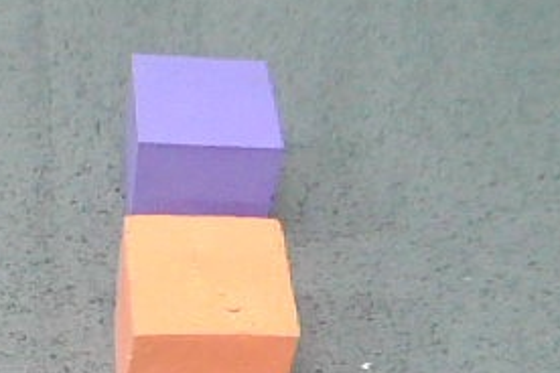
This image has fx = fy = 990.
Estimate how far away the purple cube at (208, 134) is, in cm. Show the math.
Actual span ≈ 6.4 cm
Endpoints: (128, 134), (281, 134)
Apparent span = 281 - 128 = 153 px
Depth = focal length × actual span / apparent span = 990 × 6.4 / 153 = 41.4 cm
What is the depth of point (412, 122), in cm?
53.5
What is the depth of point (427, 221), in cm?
48.4
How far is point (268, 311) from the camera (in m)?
0.348
